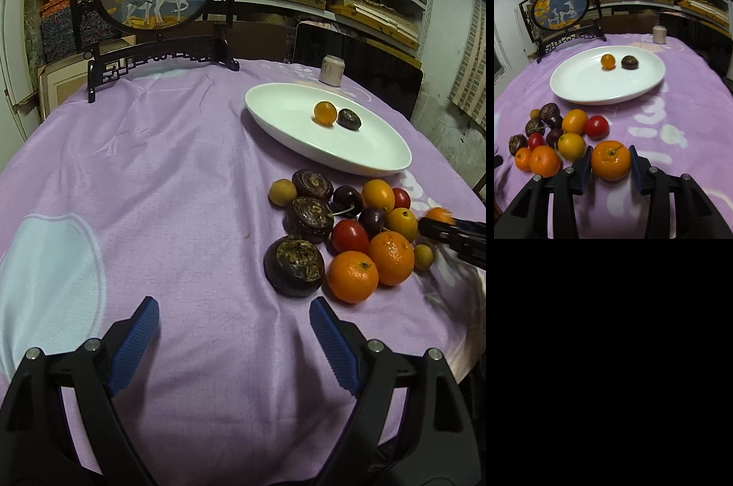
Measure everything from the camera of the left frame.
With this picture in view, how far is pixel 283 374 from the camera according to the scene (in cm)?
11.6

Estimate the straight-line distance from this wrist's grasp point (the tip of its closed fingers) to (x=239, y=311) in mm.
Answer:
14

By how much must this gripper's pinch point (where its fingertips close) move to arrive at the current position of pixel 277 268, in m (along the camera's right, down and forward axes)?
(0.028, -0.015, 0.014)

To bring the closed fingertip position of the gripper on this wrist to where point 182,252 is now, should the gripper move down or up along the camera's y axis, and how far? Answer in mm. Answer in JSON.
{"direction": "up", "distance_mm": 25}

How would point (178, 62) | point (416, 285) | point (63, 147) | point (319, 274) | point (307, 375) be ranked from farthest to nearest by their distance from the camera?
point (178, 62) > point (63, 147) > point (416, 285) > point (319, 274) > point (307, 375)

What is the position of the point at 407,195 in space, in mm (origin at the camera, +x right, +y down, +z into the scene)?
(179, -50, 200)

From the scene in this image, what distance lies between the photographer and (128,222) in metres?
0.165

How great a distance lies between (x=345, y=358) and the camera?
0.073 metres

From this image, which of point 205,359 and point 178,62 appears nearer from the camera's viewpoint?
point 205,359

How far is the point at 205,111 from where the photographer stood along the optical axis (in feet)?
0.959

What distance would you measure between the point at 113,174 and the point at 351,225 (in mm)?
226

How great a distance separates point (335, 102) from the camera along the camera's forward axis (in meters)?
0.343

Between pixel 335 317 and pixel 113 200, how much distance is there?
19.2cm

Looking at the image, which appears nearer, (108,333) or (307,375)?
(108,333)

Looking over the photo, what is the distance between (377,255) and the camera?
152 millimetres

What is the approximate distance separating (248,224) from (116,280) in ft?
0.353

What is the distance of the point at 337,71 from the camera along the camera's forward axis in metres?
0.461

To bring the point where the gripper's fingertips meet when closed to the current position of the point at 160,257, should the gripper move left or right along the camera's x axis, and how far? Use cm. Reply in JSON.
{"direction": "left", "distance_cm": 5.2}

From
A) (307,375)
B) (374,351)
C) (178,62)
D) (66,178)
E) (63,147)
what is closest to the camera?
(374,351)

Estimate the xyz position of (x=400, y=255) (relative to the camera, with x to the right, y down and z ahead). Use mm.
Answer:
(120, 10, 146)

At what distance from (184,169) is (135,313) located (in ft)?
0.514

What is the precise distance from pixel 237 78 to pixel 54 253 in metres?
0.510

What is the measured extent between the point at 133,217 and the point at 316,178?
0.165 m

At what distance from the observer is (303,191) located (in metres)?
0.195

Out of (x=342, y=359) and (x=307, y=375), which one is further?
(x=307, y=375)

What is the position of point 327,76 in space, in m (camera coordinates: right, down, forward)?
(0.242, -0.460, 0.486)

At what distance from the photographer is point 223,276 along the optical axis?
15.3 cm
